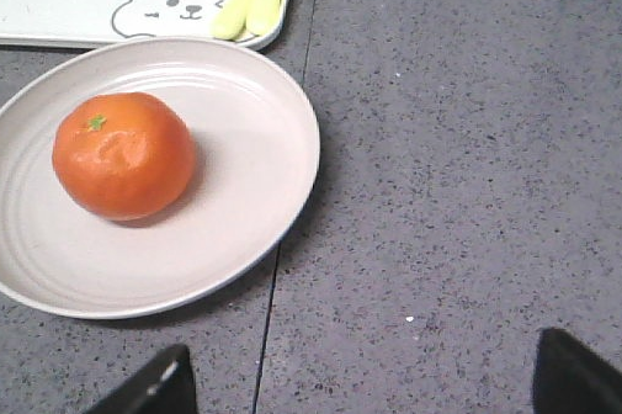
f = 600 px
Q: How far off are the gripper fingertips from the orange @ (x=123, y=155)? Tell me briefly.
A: approx 23.0 cm
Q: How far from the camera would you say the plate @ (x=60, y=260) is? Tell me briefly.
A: I'd say 32.6 cm.
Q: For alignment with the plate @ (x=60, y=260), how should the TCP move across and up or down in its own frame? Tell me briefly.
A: You'd move 16.2 cm to the left and 6.5 cm down.
